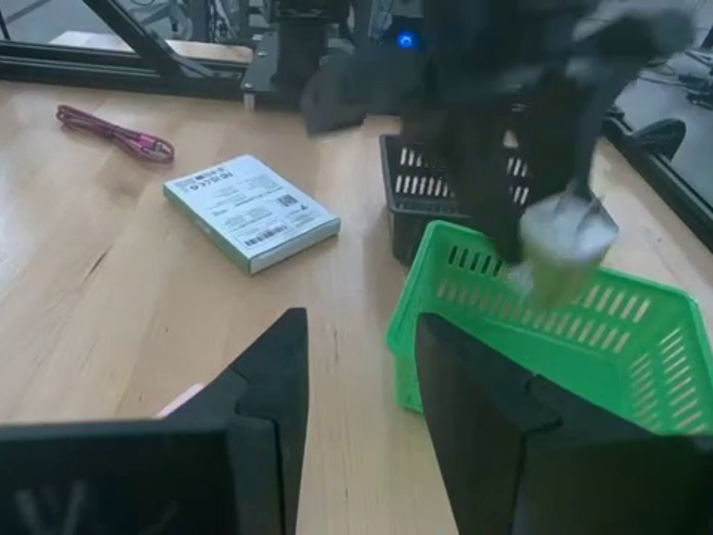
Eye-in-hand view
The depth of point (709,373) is 0.239m.
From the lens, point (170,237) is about 0.347m away.
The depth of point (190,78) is 0.522m.
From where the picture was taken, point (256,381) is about 0.070m away.
